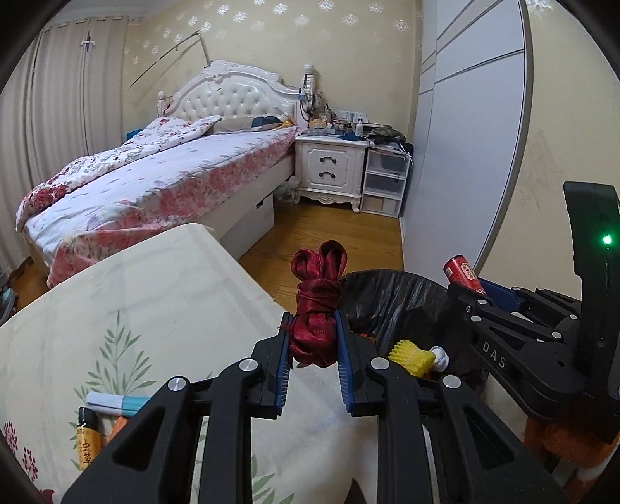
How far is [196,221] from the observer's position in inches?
32.33

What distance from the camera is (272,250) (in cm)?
139.5

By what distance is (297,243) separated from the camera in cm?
146.6

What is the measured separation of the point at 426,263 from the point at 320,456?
907 millimetres

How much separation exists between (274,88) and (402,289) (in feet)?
6.943

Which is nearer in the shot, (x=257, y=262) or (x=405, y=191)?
(x=257, y=262)

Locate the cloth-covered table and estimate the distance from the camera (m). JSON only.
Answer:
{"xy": [155, 295], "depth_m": 0.229}

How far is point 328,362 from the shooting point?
0.349ft

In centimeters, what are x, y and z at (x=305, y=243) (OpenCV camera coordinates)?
(-5.1, -10.5, 146.9)

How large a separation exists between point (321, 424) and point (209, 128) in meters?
2.142

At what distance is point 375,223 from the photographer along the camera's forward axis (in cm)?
172.8

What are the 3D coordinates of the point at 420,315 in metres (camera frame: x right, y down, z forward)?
(0.176, 0.090, 0.358)

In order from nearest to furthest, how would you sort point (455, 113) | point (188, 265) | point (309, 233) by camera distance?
point (188, 265) < point (455, 113) < point (309, 233)

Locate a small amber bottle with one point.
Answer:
[87, 441]

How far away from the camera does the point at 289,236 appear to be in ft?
5.001

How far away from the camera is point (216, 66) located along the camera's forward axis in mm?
1610

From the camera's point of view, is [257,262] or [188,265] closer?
[188,265]

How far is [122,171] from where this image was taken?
0.838m

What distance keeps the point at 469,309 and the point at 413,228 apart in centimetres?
124.4
